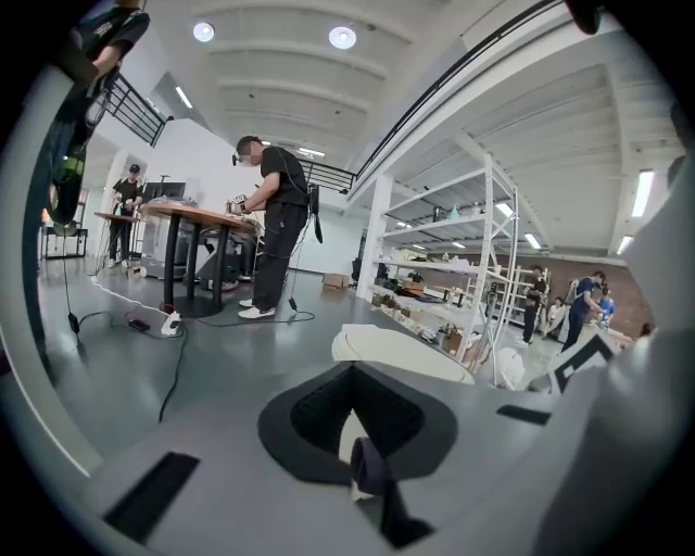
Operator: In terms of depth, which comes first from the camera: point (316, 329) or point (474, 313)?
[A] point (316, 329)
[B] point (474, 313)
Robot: B
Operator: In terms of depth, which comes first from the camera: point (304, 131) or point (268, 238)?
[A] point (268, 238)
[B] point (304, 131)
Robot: A
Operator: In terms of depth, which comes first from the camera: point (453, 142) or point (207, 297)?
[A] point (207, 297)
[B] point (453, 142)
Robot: A
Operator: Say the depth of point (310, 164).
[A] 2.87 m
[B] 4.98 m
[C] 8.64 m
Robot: B
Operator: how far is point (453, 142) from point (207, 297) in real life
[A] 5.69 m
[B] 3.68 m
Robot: B
